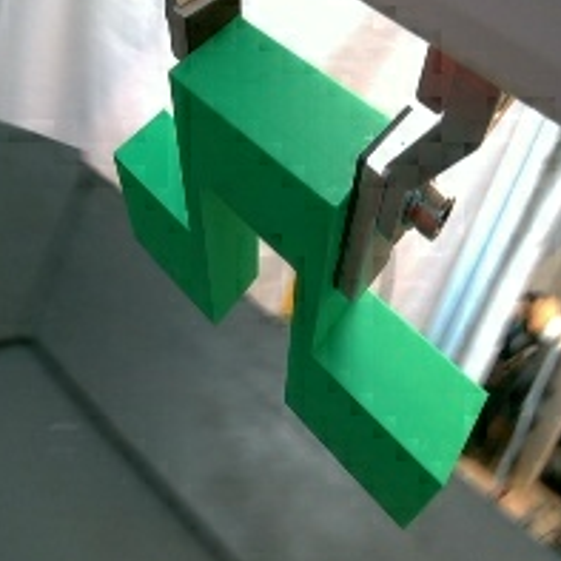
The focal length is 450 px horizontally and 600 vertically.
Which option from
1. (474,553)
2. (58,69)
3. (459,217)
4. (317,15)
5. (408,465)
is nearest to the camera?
(408,465)

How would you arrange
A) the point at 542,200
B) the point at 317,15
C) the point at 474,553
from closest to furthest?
the point at 474,553
the point at 542,200
the point at 317,15

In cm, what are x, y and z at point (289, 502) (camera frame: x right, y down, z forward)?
(0.8, 17.2, 45.9)

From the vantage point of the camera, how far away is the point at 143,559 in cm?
38.2

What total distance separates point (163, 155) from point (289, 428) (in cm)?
35.6

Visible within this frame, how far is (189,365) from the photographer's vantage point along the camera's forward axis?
51.8 centimetres

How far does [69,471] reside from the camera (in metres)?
0.409

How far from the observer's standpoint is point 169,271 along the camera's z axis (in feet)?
0.643

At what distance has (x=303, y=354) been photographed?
14.8 centimetres

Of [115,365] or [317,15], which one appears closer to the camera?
[115,365]

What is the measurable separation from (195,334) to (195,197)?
402 millimetres

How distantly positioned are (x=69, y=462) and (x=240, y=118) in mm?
394

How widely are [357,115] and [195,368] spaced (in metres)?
0.431

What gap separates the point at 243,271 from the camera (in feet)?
0.603

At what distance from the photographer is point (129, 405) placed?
491mm

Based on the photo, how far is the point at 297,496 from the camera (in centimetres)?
46.2

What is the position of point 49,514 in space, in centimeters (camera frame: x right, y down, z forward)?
(-19.6, 14.9, 36.3)

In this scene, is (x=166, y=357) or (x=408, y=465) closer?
(x=408, y=465)

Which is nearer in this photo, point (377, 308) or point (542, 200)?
point (377, 308)

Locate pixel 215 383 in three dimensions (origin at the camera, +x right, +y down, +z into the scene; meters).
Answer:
(-0.076, 0.089, 0.511)

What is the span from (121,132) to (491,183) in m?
0.543

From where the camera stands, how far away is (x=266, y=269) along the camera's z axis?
2.011ft

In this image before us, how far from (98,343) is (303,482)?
0.268 m
